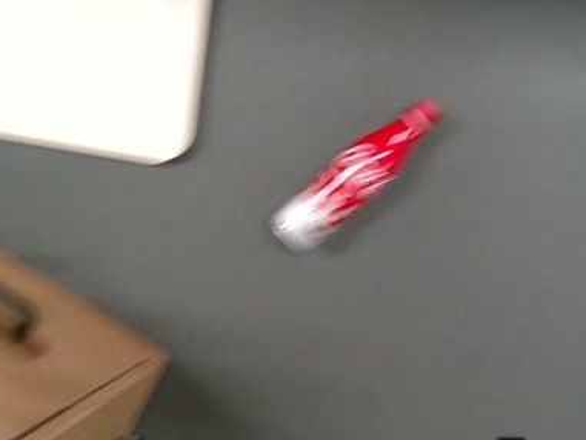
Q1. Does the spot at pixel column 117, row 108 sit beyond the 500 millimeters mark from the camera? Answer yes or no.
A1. Yes.

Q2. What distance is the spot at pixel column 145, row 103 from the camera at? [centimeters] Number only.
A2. 66.3

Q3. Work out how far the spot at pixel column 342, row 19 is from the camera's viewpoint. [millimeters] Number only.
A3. 616

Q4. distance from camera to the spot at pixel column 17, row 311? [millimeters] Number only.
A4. 612

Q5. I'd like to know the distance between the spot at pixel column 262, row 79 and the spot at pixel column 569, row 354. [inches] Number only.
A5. 17.3

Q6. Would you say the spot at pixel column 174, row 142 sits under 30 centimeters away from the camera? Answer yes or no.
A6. No.

